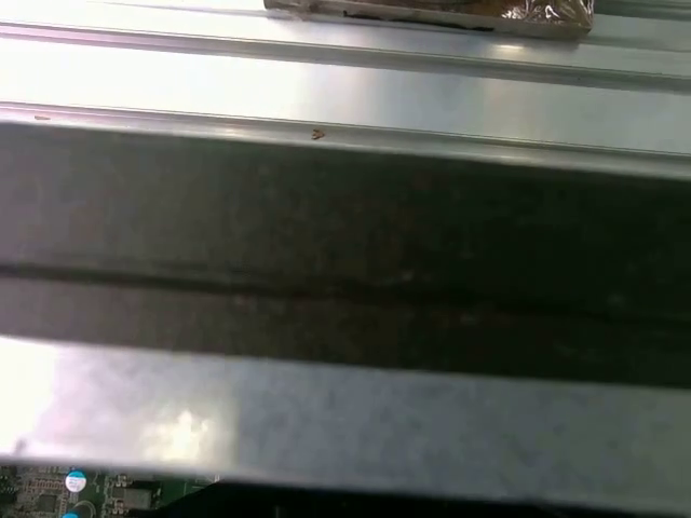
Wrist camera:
Estimate how far from the lens the surface at (677, 114) is. Report lengths in centimetres.
20.8
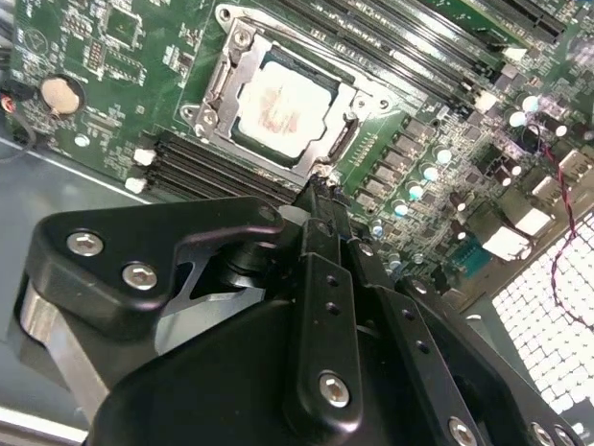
Estimate how far from the lens the surface at (135, 240) is. Report lengths in centimetres.
7.7
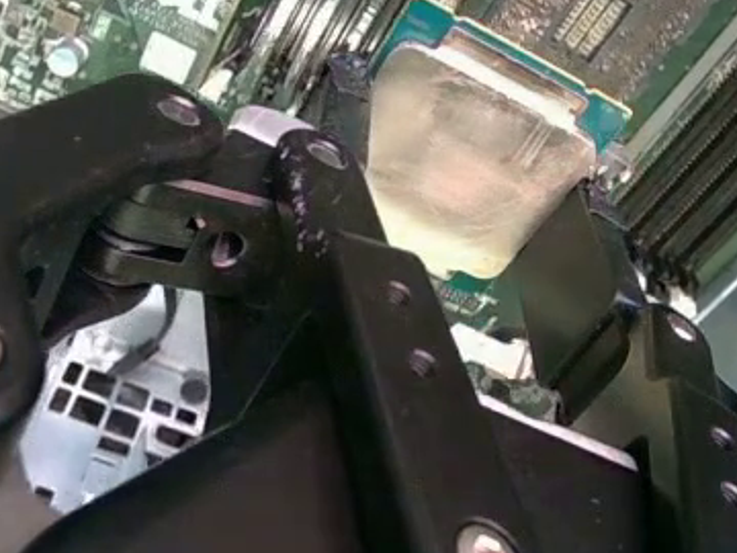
Estimate how far from the lens the surface at (463, 324) is. Report lengths in centimetres.
28.3
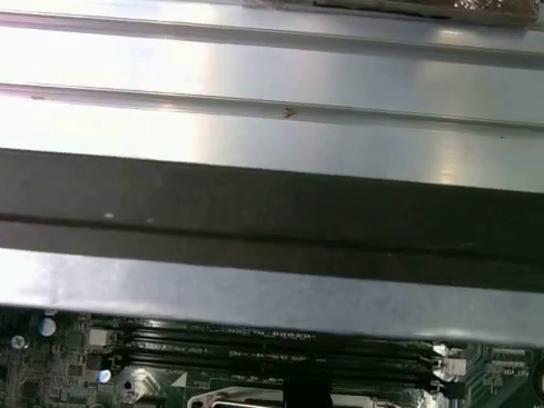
Estimate how far from the lens the surface at (79, 401) is. Report lengths in centimetres.
19.0
